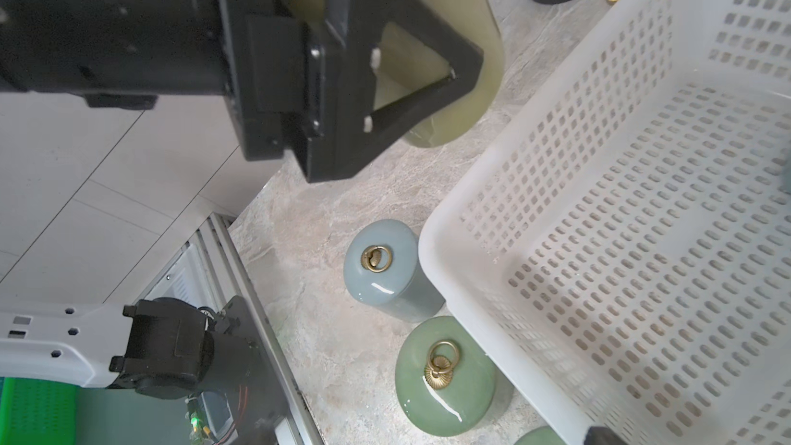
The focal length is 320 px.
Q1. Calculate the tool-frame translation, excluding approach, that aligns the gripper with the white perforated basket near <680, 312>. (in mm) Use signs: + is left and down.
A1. (-204, 71)

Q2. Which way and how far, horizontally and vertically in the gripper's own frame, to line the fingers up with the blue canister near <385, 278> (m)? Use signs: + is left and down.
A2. (0.039, 0.057)

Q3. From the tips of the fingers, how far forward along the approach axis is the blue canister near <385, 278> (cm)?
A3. 18.0

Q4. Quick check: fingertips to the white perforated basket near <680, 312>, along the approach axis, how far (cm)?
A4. 15.5

